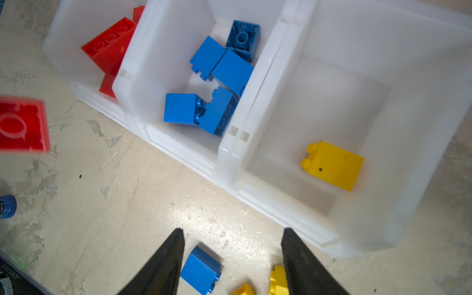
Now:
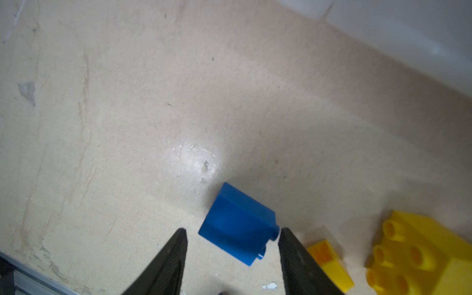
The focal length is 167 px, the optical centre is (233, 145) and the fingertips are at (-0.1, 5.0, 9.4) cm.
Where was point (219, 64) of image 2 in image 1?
[196, 188]
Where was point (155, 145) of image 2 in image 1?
[163, 223]
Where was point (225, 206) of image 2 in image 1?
[193, 259]
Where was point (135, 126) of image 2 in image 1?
[155, 213]
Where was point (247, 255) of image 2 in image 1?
[204, 290]
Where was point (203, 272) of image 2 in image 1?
out of view
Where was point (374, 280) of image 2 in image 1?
out of view
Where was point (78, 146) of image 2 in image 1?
[123, 221]
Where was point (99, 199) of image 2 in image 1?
[127, 253]
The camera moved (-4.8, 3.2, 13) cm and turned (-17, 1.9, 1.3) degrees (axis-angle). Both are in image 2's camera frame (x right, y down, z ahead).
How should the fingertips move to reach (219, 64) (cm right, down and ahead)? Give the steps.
Match in image 1: (196, 188)
Lens distortion: small, but non-square pixels can throw off triangulation
Depth by eye: about 9.6 cm
Right of the camera: about -0.8 cm
Down from the camera: about -4.4 cm
From the fingertips = (right, down, depth) - fingertips = (-0.8, -4.4, 9.6) - (-0.1, 5.0, 9.4) = (-0.7, -9.4, 0.2) cm
Between the fingers? no
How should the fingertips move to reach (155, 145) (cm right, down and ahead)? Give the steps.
Match in image 1: (163, 223)
Lens distortion: small, but non-square pixels can throw off triangulation
Depth by eye: about 11.6 cm
Right of the camera = (x - centre x) * depth / focal length = (155 - 233) * 11.6 / 167 = -5.4 cm
Down from the camera = (y - centre y) * depth / focal length = (145 - 145) * 11.6 / 167 = 0.0 cm
From the fingertips = (right, down, depth) - fingertips = (-5.4, 0.0, 11.6) - (-0.1, 5.0, 9.4) = (-5.3, -5.0, 2.2) cm
Between the fingers? no
